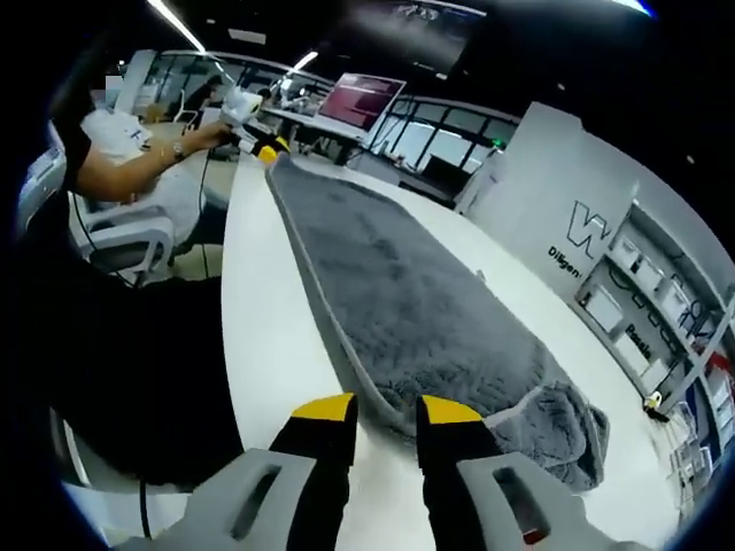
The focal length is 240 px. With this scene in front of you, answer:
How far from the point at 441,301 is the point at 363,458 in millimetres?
204

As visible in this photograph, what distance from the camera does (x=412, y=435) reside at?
0.391 feet

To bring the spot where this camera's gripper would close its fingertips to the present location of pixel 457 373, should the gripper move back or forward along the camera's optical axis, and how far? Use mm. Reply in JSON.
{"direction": "forward", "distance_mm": 55}

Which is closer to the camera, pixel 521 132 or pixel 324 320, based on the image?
pixel 324 320

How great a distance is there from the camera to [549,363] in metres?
0.276

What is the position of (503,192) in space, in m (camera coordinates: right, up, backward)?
(1.462, 1.127, -2.532)

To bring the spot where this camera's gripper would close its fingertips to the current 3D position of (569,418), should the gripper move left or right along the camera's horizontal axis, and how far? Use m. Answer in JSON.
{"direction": "right", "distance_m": 0.152}

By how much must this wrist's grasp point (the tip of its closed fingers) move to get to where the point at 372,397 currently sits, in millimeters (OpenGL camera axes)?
(-17, -9, -2)

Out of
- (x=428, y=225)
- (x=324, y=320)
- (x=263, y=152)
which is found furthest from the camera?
(x=428, y=225)

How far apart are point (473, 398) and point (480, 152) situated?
171.11 inches

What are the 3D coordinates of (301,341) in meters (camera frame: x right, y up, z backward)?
(-0.053, -0.037, -0.151)

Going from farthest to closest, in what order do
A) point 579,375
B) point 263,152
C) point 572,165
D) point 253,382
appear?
point 572,165, point 263,152, point 579,375, point 253,382

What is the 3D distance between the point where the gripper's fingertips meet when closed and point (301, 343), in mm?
70

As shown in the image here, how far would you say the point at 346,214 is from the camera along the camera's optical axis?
1.220ft

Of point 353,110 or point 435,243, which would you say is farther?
point 353,110

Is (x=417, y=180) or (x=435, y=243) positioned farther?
(x=417, y=180)

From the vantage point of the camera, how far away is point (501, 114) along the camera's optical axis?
2.900 metres

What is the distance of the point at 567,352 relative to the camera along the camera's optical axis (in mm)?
376

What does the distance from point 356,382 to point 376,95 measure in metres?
0.860

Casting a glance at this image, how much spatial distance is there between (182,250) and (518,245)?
298.0 centimetres

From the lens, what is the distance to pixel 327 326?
169mm

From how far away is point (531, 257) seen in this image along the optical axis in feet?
7.958

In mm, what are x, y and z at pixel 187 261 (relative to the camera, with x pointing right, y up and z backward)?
(-918, 116, -878)

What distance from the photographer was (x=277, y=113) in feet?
1.882

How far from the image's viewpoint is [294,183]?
1.275 feet

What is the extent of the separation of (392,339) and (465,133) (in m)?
4.688

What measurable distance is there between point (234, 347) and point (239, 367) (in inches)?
0.57
